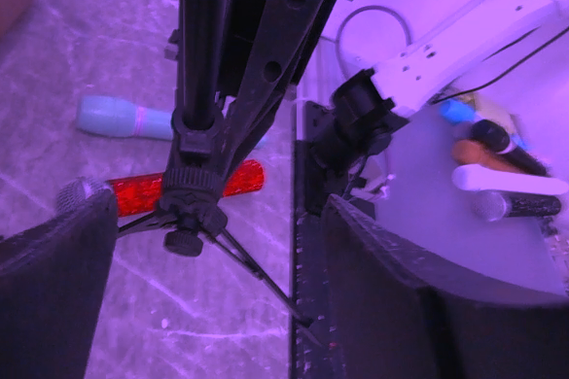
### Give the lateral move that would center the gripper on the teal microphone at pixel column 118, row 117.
From here, 0.126 m left.

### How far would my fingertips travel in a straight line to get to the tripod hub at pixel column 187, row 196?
The gap is 0.012 m.

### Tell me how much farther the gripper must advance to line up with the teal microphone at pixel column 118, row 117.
0.237 m more.

